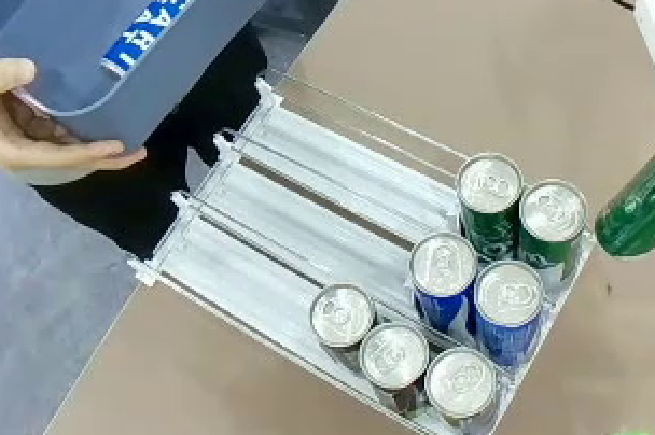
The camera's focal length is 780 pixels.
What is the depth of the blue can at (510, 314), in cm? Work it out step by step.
Physical size ≈ 4.7 cm
Edges: (477, 314), (541, 314)
Size in the image = 541 - 477 = 64 px
Distance from the camera = focal length * physical size / size in the image = 780 * 4.7 / 64 = 57.3 cm
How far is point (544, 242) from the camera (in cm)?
57.9
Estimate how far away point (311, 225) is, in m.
0.751
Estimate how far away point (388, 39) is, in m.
0.837
